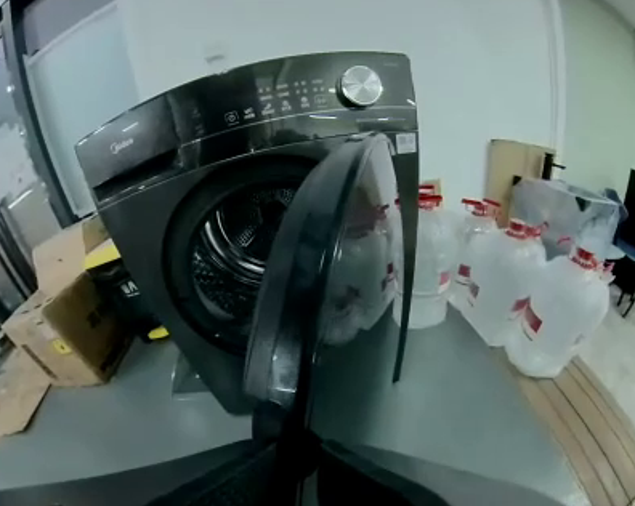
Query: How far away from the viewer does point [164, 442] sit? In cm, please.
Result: Looks like 55.9 cm.
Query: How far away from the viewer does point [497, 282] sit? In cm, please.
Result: Looks like 80.8 cm.
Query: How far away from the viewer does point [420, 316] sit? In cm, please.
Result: Looks like 89.5 cm.
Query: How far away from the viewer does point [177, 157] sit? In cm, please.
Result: Looks like 35.5 cm.
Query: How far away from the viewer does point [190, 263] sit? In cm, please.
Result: Looks like 44.5 cm.
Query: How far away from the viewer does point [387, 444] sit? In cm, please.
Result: Looks like 52.1 cm.
